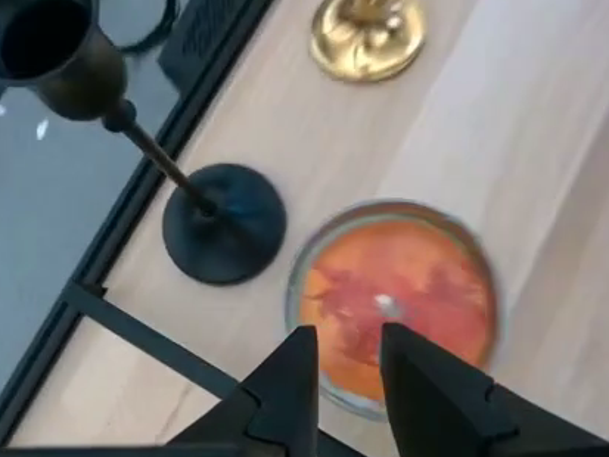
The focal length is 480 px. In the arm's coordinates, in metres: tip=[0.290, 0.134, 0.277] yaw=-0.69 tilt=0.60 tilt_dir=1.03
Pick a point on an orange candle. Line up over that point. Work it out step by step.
Orange candle: pixel (392, 299)
Spot straight below the gripper: (347, 354)
Gap right in the picture ≈ 0.017 m
Gap up in the picture ≈ 0.019 m
Picture right, in the arm's axes = (cos(yaw), sin(yaw)) = (cos(-0.69), sin(-0.69)) = (0.771, -0.637)
Picture up, in the arm's axes = (-sin(yaw), cos(yaw)) = (0.637, 0.771)
Move = gap right * picture right + gap up * picture up = 0.017 * (0.771, -0.637) + 0.019 * (0.637, 0.771) = (0.025, 0.004) m
Goal = tip + move = (0.290, 0.134) + (0.025, 0.004) = (0.315, 0.138) m
Distance to move = sqrt(0.025^2 + 0.004^2) = 0.025 m
Lined up before moving (within 0.02 m)? 0.025 >= 0.02, so no
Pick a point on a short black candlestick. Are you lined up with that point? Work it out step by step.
Short black candlestick: pixel (211, 208)
Spot straight below the gripper: (347, 354)
Gap right in the picture ≈ -0.065 m
Gap up in the picture ≈ 0.073 m
Picture right, in the arm's axes = (cos(yaw), sin(yaw)) = (cos(-0.69), sin(-0.69)) = (0.771, -0.637)
Picture up, in the arm's axes = (-sin(yaw), cos(yaw)) = (0.637, 0.771)
Move = gap right * picture right + gap up * picture up = -0.065 * (0.771, -0.637) + 0.073 * (0.637, 0.771) = (-0.004, 0.098) m
Goal = tip + move = (0.290, 0.134) + (-0.004, 0.098) = (0.286, 0.232) m
Distance to move = sqrt((-0.004)^2 + 0.098^2) = 0.098 m
Lined up (within 0.02 m)? 0.098 >= 0.02, so no
